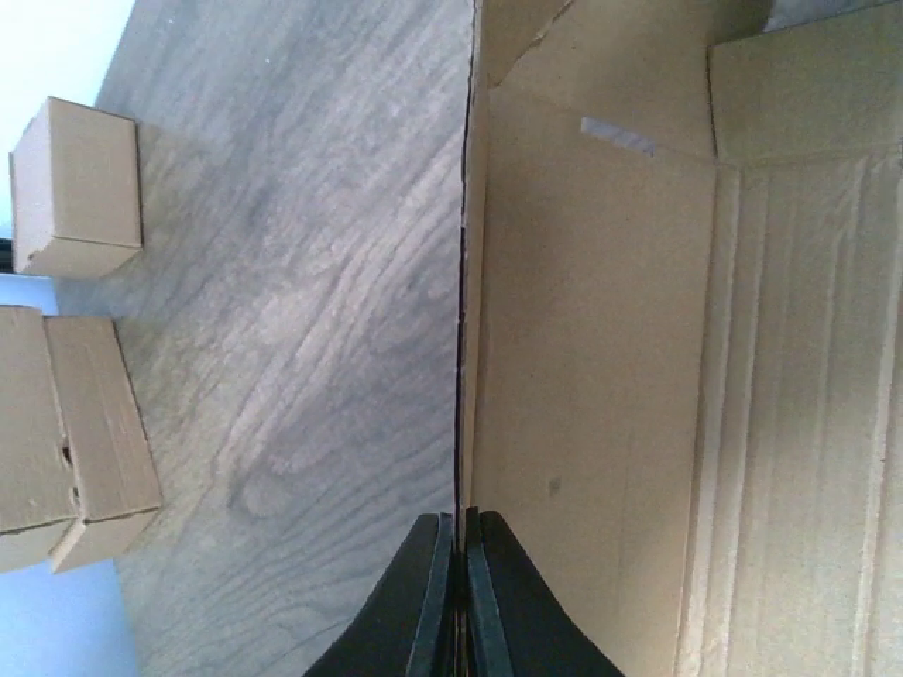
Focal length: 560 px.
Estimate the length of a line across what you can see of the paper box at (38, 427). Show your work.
True size ≈ 19.2 cm
Edge pixels: (38, 310), (38, 562)
Apparent size = 562 - 310 = 252 px
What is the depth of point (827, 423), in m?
0.148
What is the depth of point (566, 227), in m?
0.137
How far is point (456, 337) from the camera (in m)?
0.242
